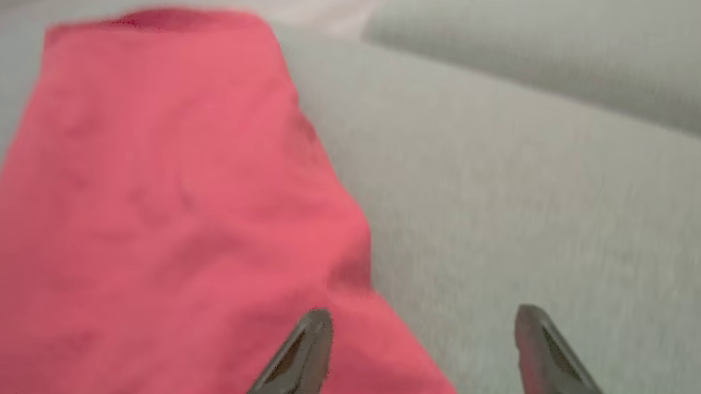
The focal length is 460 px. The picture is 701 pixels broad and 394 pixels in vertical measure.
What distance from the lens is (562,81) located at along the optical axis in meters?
0.504

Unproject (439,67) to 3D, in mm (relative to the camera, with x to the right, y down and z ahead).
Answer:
(73, -104, 388)

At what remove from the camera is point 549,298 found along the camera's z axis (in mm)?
190

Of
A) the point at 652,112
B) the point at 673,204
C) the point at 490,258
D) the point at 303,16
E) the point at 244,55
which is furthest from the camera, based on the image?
the point at 303,16

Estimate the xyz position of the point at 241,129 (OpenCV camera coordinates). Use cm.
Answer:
(-6.0, -3.6, 27.8)

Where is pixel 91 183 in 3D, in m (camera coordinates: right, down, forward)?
(-0.133, -0.005, 0.261)

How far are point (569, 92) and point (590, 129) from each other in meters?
0.223

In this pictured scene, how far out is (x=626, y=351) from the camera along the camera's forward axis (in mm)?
166

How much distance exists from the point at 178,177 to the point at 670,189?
27.6 cm

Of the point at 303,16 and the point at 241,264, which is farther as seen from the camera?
the point at 303,16

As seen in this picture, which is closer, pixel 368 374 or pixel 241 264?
pixel 368 374

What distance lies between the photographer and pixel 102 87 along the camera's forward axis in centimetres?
33.0

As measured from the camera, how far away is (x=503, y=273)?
203mm

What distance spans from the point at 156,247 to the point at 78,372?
0.061 metres

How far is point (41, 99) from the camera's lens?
310 millimetres

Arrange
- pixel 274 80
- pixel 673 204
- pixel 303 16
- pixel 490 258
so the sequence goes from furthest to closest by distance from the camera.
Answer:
pixel 303 16 > pixel 274 80 > pixel 673 204 > pixel 490 258

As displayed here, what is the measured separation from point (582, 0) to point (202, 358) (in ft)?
1.927

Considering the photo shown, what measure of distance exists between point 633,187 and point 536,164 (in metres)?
0.058

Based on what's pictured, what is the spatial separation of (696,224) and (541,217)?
88 mm

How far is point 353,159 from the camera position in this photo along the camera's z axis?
0.911 feet

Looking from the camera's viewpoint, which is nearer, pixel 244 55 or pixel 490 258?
pixel 490 258

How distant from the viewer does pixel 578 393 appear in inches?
2.81

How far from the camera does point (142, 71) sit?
1.146 feet
